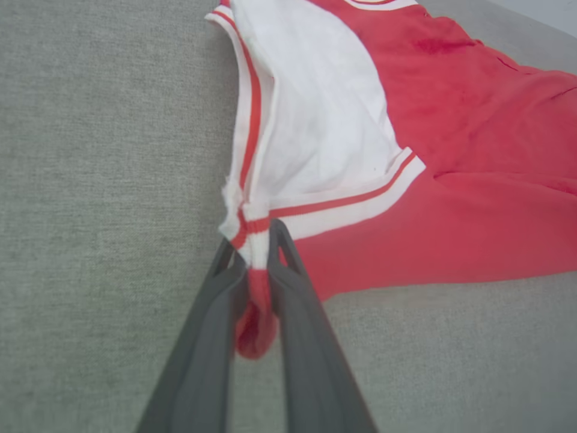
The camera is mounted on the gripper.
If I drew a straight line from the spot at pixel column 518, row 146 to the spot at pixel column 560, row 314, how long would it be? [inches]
5.7 in
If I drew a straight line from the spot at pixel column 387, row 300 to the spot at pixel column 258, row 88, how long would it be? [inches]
5.6 in
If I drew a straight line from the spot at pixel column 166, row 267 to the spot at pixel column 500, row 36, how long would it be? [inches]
17.0 in
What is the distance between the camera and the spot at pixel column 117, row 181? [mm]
147 mm
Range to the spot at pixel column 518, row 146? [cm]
26.8 cm
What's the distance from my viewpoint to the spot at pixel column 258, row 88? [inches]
5.3 in
